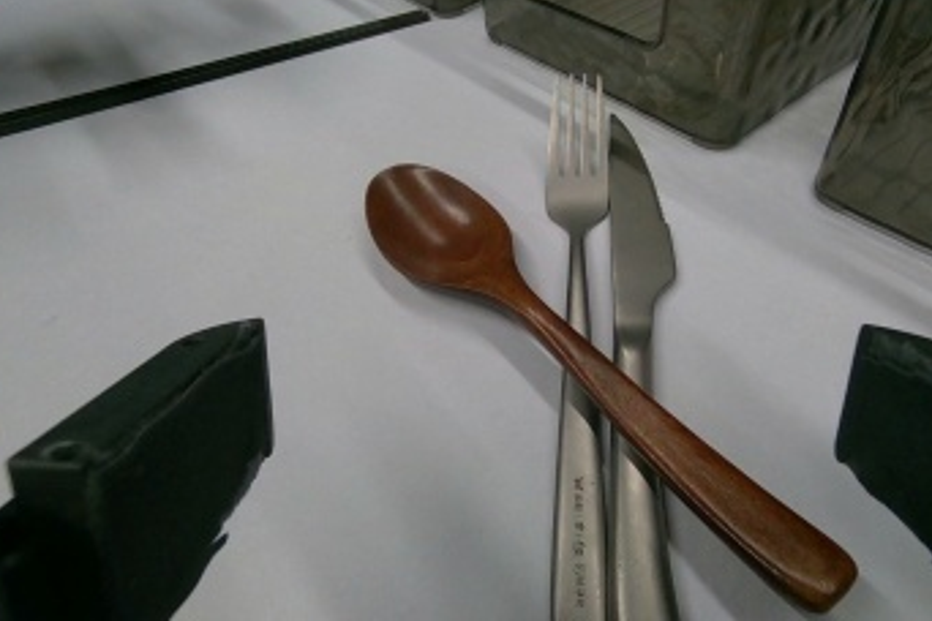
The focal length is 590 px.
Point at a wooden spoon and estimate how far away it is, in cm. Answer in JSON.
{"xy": [440, 230], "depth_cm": 19.1}
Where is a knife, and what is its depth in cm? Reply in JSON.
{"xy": [636, 478], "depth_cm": 14.4}
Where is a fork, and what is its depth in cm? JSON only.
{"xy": [579, 142], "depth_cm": 24.1}
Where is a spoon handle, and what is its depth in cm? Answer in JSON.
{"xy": [783, 546], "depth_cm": 11.9}
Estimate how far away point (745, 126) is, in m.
0.228
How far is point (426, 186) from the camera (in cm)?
20.3
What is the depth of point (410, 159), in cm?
24.7
